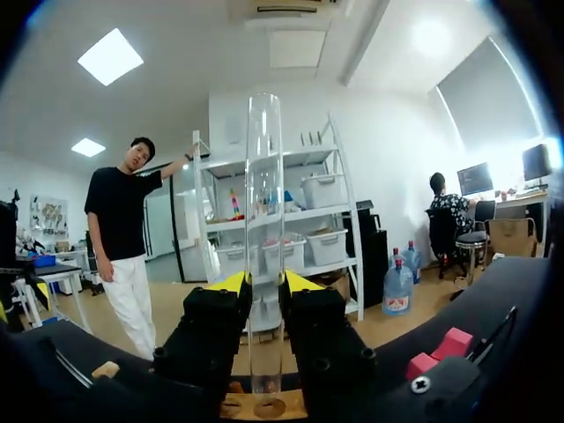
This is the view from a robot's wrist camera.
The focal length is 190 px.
3.4 m: is point column 302, row 106 farther than that from the camera?
=> No
0.9 m: is point column 323, row 48 farther than that from the camera?
=> Yes
0.2 m: is the test tube at column 265, row 176 farther than that from the camera?
=> No
0.8 m: is point column 317, row 159 farther than that from the camera?
=> Yes
4 m: is point column 377, row 146 farther than that from the camera?
=> No
3.6 m: is point column 409, row 115 farther than that from the camera?
=> No
Find out if point column 140, row 227 is farther than 0.6 m from the camera
=> Yes
Give the depth of point column 314, row 323 relative to the camera. (in metres)
=> About 0.07 m
